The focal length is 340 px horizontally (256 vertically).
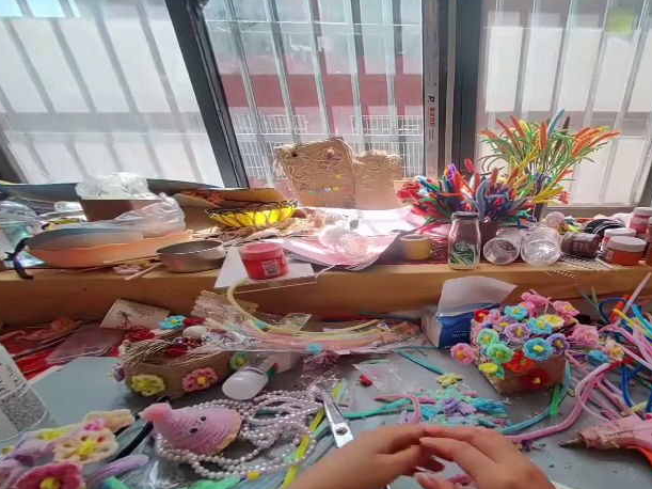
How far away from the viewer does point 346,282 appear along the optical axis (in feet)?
1.835

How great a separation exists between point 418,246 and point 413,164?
61.6 centimetres

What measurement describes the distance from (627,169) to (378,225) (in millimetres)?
911

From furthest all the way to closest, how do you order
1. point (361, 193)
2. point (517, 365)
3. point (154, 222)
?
point (361, 193), point (154, 222), point (517, 365)

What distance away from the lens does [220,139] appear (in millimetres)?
1234

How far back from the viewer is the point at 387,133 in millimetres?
1147

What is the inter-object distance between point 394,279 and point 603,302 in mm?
355

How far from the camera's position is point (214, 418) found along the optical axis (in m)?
0.366

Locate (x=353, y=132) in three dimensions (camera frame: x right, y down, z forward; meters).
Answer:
(0.100, -0.463, 1.170)

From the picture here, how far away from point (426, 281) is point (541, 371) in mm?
252

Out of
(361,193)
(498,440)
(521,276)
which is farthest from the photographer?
(361,193)

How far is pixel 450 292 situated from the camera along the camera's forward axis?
1.626 ft

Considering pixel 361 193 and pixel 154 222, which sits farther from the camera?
pixel 361 193

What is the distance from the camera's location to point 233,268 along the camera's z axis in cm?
60.1

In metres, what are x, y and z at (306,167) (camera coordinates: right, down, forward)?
(-0.044, -0.315, 1.198)

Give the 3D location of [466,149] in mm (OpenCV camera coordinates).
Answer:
(420, -389, 1014)

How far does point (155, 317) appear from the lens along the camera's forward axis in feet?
2.265

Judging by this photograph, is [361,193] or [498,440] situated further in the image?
[361,193]

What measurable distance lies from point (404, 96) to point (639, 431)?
1193mm

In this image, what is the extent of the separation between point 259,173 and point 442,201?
2.786 ft

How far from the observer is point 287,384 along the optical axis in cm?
48.2

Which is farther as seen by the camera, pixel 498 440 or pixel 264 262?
pixel 264 262

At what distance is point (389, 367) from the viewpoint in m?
0.465
